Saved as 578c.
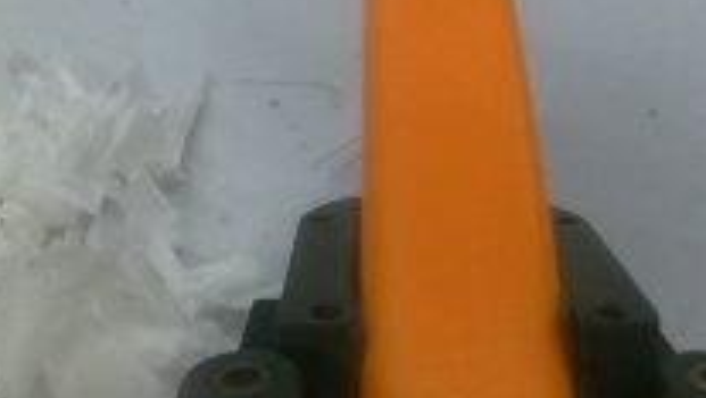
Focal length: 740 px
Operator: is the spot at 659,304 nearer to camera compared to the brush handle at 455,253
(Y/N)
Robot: N
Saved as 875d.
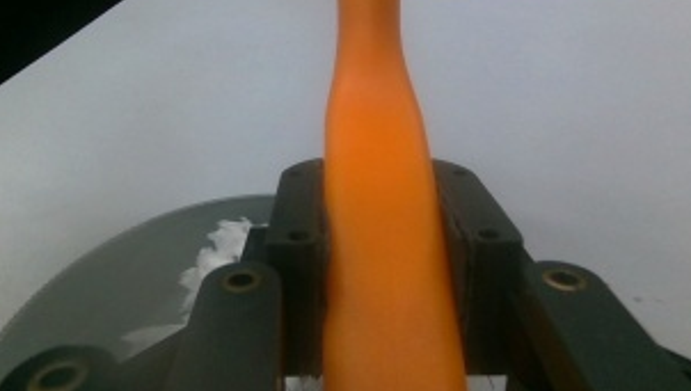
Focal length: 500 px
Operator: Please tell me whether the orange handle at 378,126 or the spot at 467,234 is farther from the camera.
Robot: the orange handle at 378,126
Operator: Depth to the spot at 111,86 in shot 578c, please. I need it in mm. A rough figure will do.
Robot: roughly 186 mm
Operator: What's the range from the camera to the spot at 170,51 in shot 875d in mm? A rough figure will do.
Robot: roughly 394 mm
